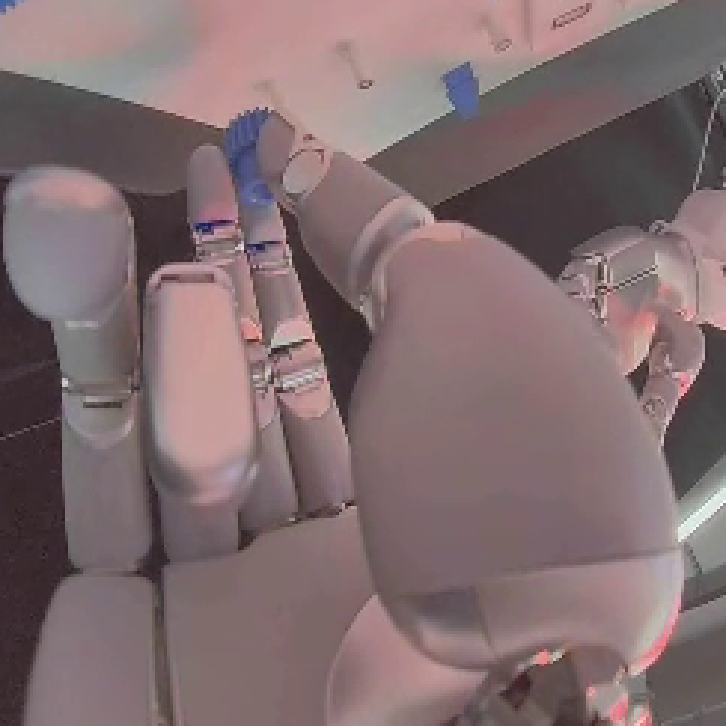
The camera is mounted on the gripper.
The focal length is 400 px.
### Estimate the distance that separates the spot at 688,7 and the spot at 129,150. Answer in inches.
15.9 inches

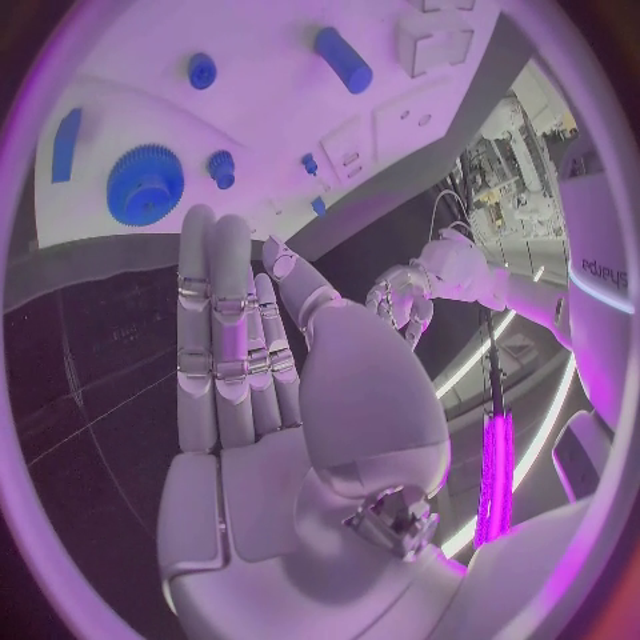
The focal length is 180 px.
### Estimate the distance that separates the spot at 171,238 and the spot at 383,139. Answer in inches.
11.0 inches

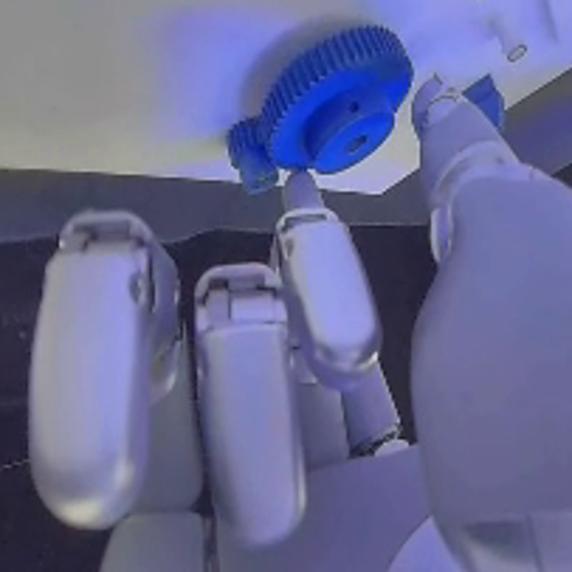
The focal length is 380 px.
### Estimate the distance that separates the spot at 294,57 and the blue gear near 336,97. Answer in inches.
0.7 inches

